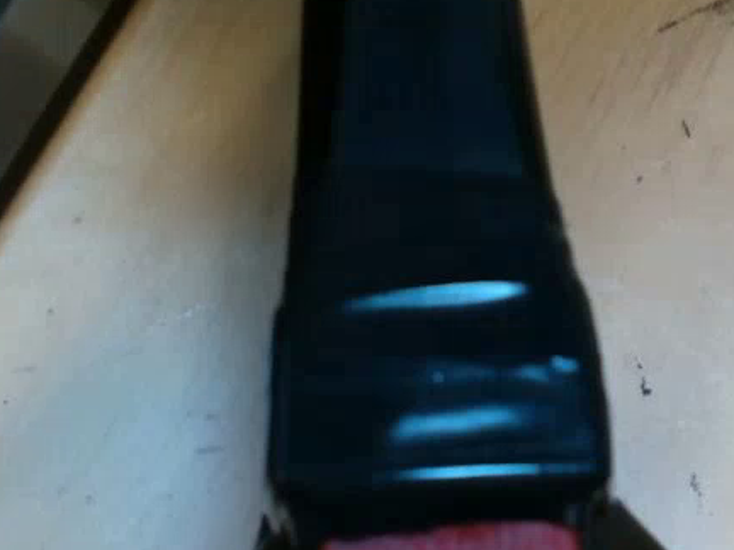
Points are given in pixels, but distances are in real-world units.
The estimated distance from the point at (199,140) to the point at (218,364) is 2.6 inches.
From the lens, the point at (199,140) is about 11.5 inches away.
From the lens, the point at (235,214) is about 11.1 inches away.
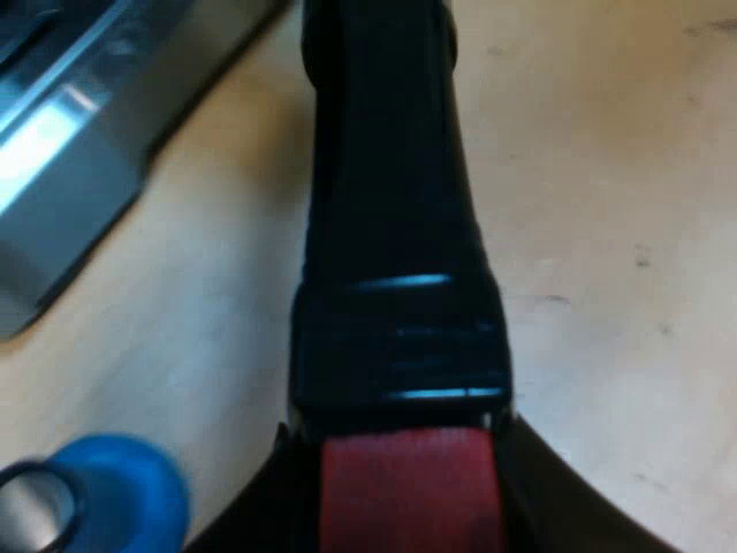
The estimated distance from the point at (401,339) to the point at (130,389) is 7.2 inches.
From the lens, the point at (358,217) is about 3.4 inches away.
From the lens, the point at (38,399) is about 9.3 inches away.
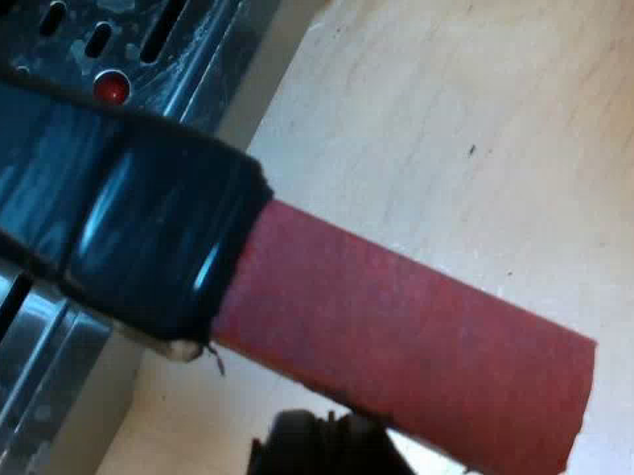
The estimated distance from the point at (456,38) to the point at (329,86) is 2.2 inches.
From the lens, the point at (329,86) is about 12.5 inches away.
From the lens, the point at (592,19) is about 13.0 inches away.
